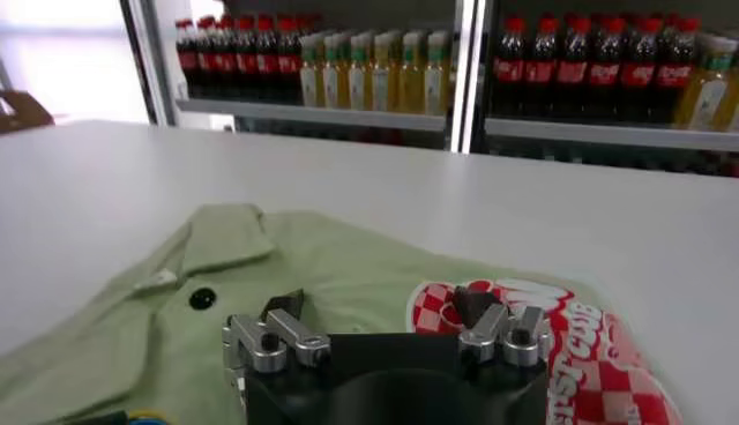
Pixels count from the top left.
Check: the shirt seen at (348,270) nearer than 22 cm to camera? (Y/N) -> N
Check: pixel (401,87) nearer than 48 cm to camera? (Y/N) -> N
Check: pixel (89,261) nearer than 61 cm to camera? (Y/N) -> Y
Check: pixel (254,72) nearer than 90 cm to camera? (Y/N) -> N
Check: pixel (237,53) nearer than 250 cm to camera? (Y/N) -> Y
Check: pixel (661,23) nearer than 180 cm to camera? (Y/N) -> Y
